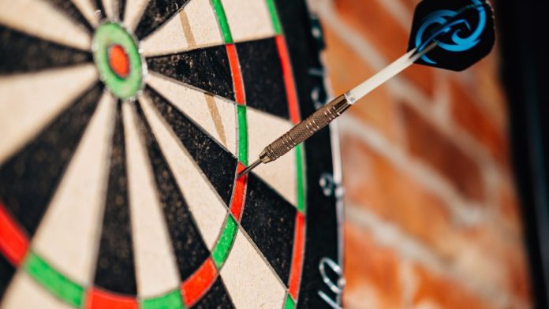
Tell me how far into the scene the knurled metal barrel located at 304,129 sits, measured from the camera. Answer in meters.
0.364 m
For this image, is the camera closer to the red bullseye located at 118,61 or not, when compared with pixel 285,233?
yes
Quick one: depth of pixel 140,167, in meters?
0.347 m
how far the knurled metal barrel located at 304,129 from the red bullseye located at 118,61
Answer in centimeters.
7.8 cm
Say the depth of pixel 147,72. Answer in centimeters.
35.8 cm
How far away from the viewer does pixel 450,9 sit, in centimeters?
38.4 cm
